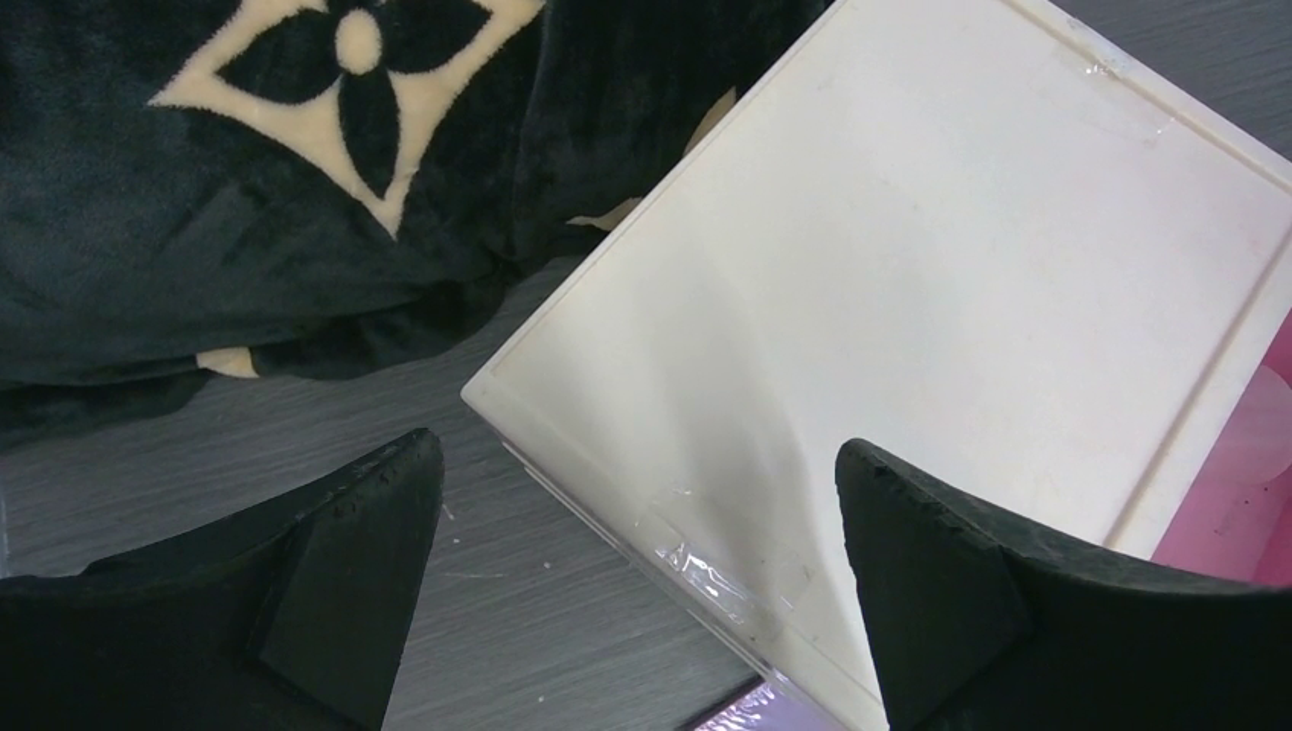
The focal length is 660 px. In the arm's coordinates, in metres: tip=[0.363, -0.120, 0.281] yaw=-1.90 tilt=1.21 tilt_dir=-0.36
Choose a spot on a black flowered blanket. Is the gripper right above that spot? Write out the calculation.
Black flowered blanket: pixel (297, 168)
Going straight down, the gripper lands at: (630, 467)
Gap right in the image ~ -0.141 m
Gap up in the image ~ 0.142 m
Image right, in the arm's axes = (cos(yaw), sin(yaw)) = (cos(-1.90), sin(-1.90)) = (-0.323, -0.946)
Image up, in the arm's axes = (-sin(yaw), cos(yaw)) = (0.946, -0.323)
Move = gap right * image right + gap up * image up = -0.141 * (-0.323, -0.946) + 0.142 * (0.946, -0.323) = (0.180, 0.088) m
Goal = tip + move = (0.363, -0.120) + (0.180, 0.088) = (0.543, -0.032) m
Length of the move = sqrt(0.180**2 + 0.088**2) = 0.200 m
Lined up (within 0.02 m)? 0.200 >= 0.02, so no
